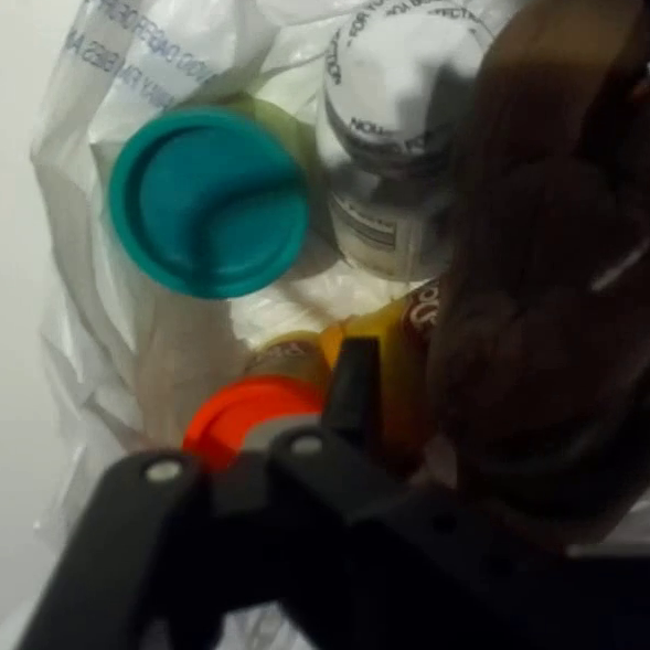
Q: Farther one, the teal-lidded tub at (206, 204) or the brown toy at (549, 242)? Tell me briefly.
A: The teal-lidded tub is farther.
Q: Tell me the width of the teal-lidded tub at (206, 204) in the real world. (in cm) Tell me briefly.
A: About 5.1 cm.
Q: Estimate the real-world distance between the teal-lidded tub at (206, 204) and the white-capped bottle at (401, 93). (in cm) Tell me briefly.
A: Around 5.8 cm.
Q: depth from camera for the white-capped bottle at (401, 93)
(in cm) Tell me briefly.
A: It's 20.3 cm away.
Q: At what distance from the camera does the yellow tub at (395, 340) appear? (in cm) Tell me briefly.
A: That's 24.2 cm.
